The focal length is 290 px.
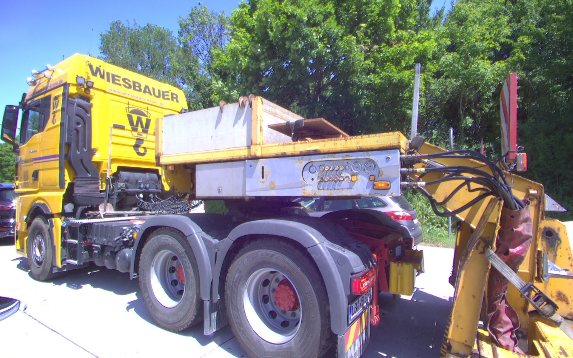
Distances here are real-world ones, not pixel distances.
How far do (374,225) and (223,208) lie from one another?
6.25ft

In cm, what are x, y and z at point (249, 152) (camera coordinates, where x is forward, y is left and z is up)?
(248, 31, 26)

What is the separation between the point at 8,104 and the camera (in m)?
5.22

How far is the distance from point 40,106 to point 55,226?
2499 mm

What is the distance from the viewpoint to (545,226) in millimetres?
1910

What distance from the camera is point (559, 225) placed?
213cm

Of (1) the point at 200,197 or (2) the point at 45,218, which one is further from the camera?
(2) the point at 45,218

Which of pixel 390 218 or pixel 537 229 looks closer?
pixel 537 229

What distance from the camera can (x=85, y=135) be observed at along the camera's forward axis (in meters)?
4.73

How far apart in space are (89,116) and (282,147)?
411 cm

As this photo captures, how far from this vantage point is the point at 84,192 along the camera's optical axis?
4697 mm

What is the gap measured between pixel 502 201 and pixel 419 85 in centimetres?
102

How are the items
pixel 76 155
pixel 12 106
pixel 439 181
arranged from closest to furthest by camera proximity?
pixel 439 181, pixel 76 155, pixel 12 106

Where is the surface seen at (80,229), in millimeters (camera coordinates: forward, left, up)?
(4289, 3020, -630)

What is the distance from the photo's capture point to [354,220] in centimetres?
373

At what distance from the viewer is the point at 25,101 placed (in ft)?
18.2

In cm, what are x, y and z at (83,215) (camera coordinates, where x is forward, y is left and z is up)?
(493, 342, -50)

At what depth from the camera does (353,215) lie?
3.88m

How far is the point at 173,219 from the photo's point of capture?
13.7ft

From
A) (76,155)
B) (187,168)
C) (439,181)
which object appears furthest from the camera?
(76,155)

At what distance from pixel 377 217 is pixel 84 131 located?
184 inches

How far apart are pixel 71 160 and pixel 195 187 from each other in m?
2.45

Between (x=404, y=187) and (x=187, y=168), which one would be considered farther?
(x=187, y=168)
